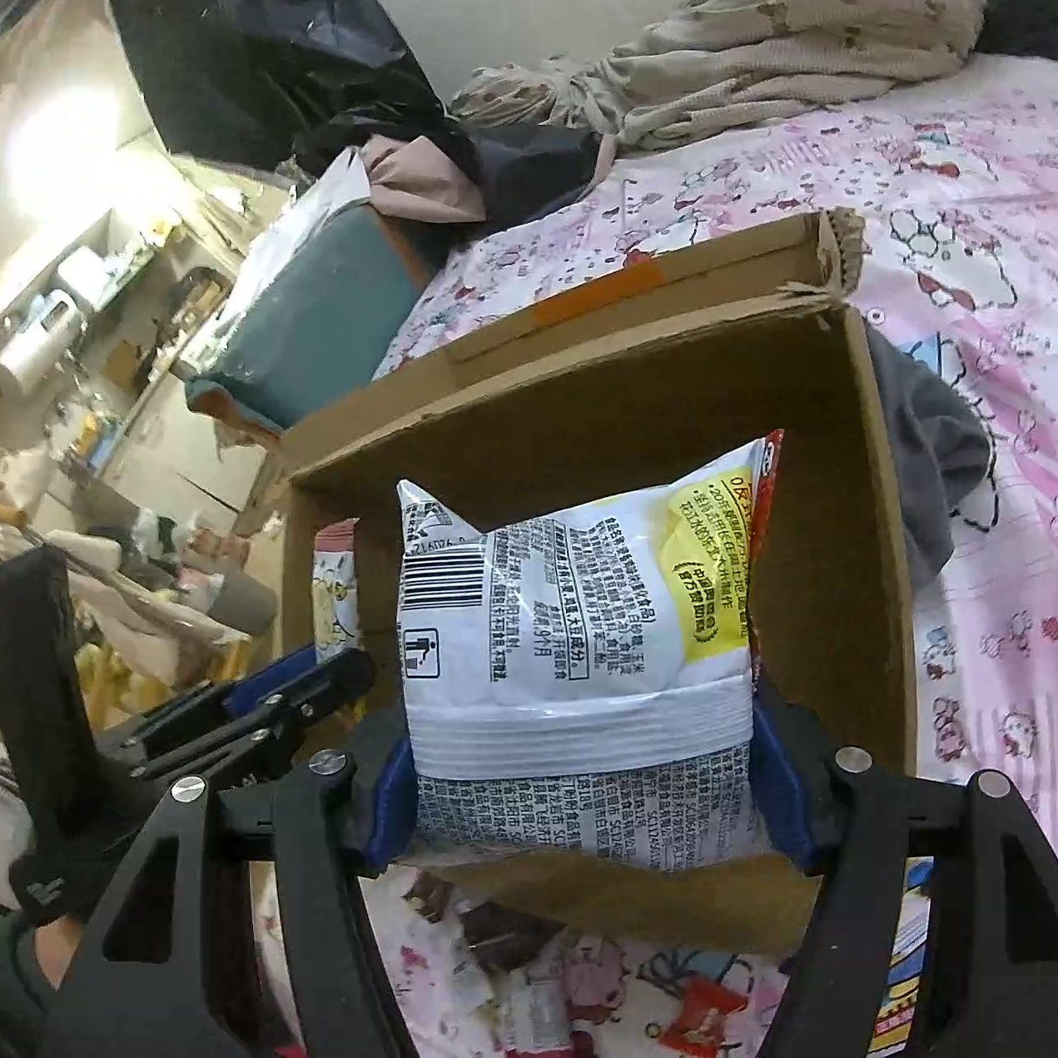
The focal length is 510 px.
Operator: For a person standing where the camera is and facing the same way, which hand, left or right, is nearer to the grey cloth @ (939, 439)?
Robot: right
Operator: Someone sees this photo directly on a screen. Which half, left or right, should they look at to find the part of the grey cloth @ (939, 439)?
Robot: right
